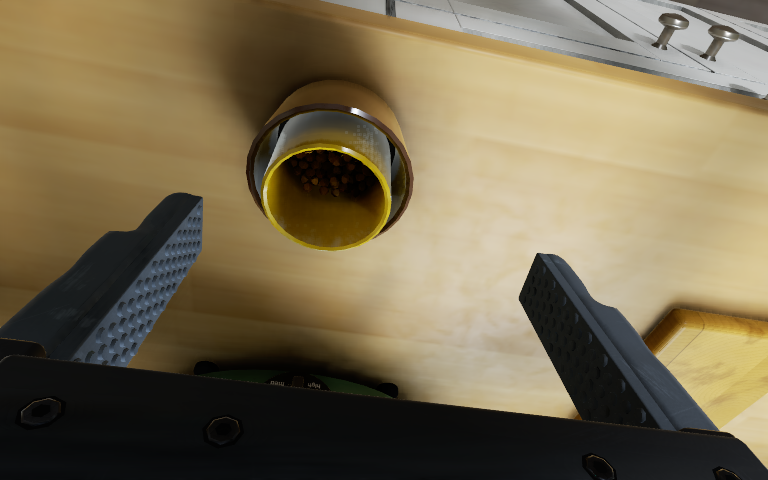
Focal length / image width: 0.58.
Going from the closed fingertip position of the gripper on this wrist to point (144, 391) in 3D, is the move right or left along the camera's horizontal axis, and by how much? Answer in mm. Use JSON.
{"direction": "left", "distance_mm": 27}

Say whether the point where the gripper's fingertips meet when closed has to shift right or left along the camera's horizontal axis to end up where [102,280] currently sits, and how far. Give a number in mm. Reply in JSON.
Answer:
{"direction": "left", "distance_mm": 55}

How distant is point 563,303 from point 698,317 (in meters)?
0.308

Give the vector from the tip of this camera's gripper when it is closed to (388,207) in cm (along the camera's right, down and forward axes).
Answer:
(0.6, -2.0, 7.7)

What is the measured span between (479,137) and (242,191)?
158 mm

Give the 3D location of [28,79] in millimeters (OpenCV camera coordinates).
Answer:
(-200, -90, 254)

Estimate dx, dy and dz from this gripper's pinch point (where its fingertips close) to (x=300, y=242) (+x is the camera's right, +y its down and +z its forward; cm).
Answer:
(-4.2, -0.2, 9.2)

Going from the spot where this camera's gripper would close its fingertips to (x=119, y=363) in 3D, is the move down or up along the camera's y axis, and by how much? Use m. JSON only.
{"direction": "down", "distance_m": 0.023}

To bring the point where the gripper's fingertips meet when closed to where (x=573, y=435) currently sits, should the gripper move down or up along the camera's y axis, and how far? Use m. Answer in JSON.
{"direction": "down", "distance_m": 0.025}

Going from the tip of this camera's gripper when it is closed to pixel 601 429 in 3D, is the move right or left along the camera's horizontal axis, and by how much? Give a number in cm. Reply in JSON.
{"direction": "right", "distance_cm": 3.7}

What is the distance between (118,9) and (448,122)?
18.5cm

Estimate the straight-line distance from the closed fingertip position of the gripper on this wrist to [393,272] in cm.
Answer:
19.6

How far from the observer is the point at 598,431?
6.8cm

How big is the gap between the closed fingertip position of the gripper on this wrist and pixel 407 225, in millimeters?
168

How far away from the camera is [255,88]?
25.7 centimetres

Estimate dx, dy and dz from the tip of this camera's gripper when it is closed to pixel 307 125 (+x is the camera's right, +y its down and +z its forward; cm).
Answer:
(-3.4, -6.1, 7.3)

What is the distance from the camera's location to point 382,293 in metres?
0.362

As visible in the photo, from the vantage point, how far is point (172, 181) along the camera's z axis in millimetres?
296

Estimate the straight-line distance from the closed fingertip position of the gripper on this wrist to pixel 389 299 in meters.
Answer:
0.219

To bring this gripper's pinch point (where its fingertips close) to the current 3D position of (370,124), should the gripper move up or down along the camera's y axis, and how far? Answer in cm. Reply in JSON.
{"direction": "up", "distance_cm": 6.6}
